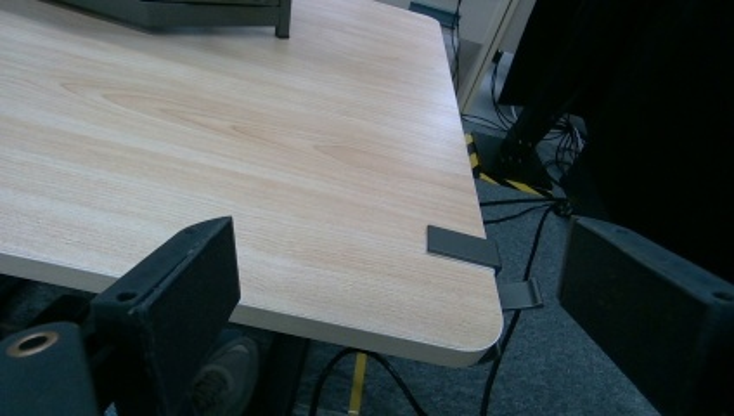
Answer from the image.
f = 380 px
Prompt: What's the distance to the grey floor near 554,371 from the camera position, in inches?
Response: 42.2 in

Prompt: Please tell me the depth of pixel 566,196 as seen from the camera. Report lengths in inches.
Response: 60.9 in

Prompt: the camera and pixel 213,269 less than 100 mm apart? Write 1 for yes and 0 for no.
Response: 1

